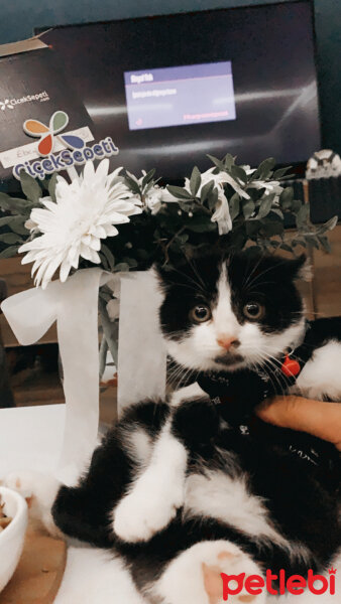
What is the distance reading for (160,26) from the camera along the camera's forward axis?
2658mm

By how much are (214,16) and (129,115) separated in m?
0.61

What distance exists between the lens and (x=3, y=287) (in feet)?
4.91

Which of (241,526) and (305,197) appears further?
(305,197)

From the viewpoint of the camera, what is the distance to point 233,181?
598 mm

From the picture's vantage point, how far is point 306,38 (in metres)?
2.67

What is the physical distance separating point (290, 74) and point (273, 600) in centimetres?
269

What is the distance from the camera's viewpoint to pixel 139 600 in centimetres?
44

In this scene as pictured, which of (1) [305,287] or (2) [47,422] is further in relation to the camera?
(2) [47,422]

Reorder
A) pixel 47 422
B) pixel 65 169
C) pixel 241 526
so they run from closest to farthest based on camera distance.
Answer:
pixel 241 526 < pixel 65 169 < pixel 47 422

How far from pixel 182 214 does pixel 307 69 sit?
8.00ft

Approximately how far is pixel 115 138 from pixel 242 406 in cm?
252

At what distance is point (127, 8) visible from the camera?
2855mm

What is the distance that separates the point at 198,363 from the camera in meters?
0.50

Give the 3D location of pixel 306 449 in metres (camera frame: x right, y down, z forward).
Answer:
(0.11, 0.12, 0.47)

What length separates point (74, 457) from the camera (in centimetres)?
59

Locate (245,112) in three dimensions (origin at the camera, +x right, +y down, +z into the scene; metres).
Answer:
(0.37, -0.94, 2.79)

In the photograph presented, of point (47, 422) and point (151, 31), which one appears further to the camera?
point (151, 31)

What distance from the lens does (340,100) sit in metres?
2.97

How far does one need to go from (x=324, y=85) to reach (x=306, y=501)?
9.53 ft

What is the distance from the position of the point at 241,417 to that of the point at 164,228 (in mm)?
226

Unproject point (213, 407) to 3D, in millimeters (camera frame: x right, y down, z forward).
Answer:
(37, 92, 490)

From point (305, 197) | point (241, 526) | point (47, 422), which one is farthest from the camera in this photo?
point (305, 197)
